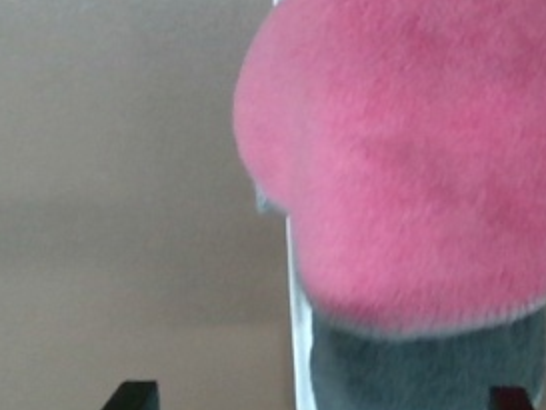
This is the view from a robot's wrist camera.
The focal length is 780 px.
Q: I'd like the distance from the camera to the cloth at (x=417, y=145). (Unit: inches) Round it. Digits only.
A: 7
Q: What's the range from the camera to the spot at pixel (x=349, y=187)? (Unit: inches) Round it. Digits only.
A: 7
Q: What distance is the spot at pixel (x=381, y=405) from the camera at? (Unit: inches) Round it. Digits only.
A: 8
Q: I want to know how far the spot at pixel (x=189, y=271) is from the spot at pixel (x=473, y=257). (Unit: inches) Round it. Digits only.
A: 7
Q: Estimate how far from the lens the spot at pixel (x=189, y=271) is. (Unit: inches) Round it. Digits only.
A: 14
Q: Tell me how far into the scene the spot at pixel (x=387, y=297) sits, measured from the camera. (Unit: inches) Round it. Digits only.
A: 8
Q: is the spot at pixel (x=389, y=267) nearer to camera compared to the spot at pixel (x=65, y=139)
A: Yep
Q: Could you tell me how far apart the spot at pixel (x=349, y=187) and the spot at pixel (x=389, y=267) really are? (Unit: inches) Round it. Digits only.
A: 1
